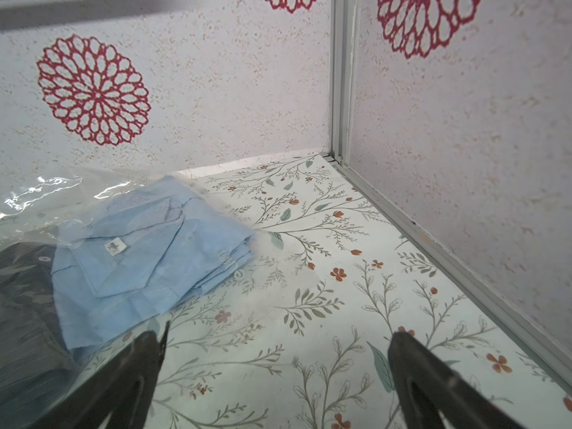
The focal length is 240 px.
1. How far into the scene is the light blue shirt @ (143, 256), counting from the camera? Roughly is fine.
In this image, the depth of the light blue shirt @ (143, 256) is roughly 29 cm.
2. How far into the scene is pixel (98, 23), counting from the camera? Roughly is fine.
In this image, the depth of pixel (98, 23) is roughly 37 cm.
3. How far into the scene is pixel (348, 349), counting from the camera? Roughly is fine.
In this image, the depth of pixel (348, 349) is roughly 21 cm.
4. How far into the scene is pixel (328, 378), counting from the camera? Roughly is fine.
In this image, the depth of pixel (328, 378) is roughly 19 cm.
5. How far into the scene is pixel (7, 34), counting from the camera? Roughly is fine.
In this image, the depth of pixel (7, 34) is roughly 35 cm.
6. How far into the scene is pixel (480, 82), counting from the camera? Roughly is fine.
In this image, the depth of pixel (480, 82) is roughly 26 cm.
